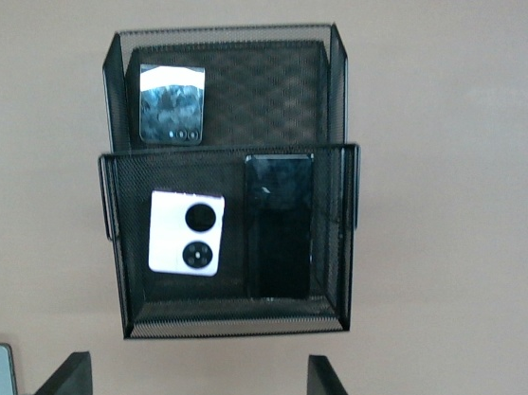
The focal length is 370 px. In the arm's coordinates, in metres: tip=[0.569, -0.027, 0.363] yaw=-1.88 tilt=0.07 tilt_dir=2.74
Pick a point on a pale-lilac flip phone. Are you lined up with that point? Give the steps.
Pale-lilac flip phone: pixel (186, 234)
Where the gripper would land: (215, 247)
Offset right in the picture ≈ -0.031 m
Offset up in the picture ≈ 0.013 m
Picture right, in the arm's axes = (cos(yaw), sin(yaw)) = (cos(-1.88), sin(-1.88)) = (-0.304, -0.953)
Picture up, in the arm's axes = (-sin(yaw), cos(yaw)) = (0.953, -0.304)
Move = offset right × picture right + offset up × picture up = -0.031 × (-0.304, -0.953) + 0.013 × (0.953, -0.304) = (0.022, 0.026) m
Goal = tip + move = (0.569, -0.027) + (0.022, 0.026) = (0.591, -0.001) m
Length of the move = √(0.022² + 0.026²) = 0.034 m
Lined up (within 0.02 m)? 0.034 ≥ 0.02, so no
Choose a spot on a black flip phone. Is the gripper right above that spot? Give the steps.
Black flip phone: pixel (172, 103)
Where the gripper would land: (215, 247)
Offset right in the picture ≈ -0.048 m
Offset up in the picture ≈ 0.153 m
Picture right, in the arm's axes = (cos(yaw), sin(yaw)) = (cos(-1.88), sin(-1.88)) = (-0.304, -0.953)
Picture up, in the arm's axes = (-sin(yaw), cos(yaw)) = (0.953, -0.304)
Move = offset right × picture right + offset up × picture up = -0.048 × (-0.304, -0.953) + 0.153 × (0.953, -0.304) = (0.160, -0.001) m
Goal = tip + move = (0.569, -0.027) + (0.160, -0.001) = (0.729, -0.028) m
Length of the move = √(0.160² + (-0.001)²) = 0.160 m
Lined up (within 0.02 m)? 0.160 ≥ 0.02, so no
